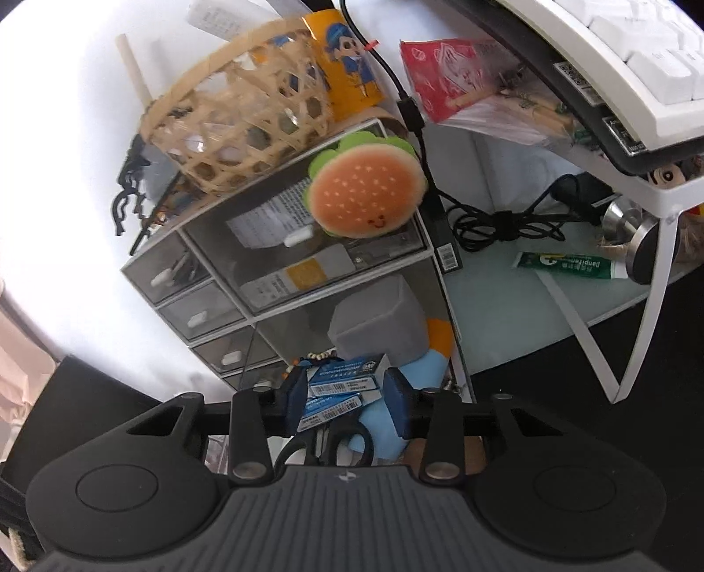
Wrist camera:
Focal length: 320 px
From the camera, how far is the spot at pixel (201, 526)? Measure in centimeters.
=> 3.9 centimeters
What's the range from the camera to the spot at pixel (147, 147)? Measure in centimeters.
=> 20.1 centimeters
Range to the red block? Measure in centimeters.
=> No red block visible
